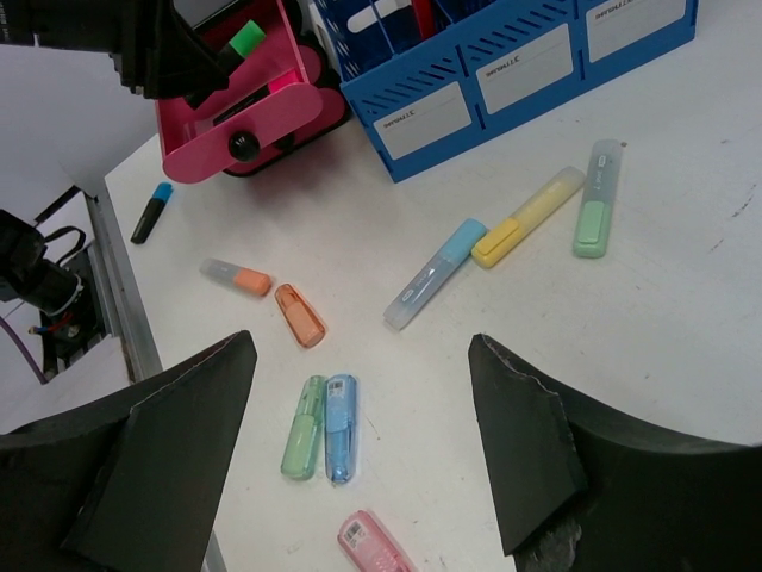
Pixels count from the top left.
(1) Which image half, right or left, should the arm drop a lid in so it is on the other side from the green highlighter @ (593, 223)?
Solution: left
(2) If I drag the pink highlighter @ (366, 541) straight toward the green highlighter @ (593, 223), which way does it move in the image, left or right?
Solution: right
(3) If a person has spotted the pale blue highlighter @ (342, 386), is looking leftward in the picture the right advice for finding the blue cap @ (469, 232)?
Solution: no
